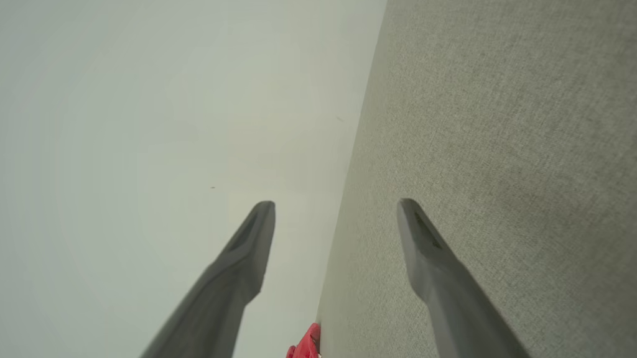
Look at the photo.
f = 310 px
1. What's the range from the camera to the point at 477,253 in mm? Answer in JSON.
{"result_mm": 159}
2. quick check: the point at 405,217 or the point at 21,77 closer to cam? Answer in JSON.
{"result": "point at 405,217"}
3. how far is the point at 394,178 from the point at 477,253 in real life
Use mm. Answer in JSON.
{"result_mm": 117}
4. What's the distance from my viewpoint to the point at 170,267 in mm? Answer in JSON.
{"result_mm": 803}
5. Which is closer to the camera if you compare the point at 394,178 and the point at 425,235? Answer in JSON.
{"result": "point at 425,235"}
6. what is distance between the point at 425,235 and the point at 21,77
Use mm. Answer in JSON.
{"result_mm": 753}
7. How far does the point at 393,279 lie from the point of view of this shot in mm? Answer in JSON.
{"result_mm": 250}
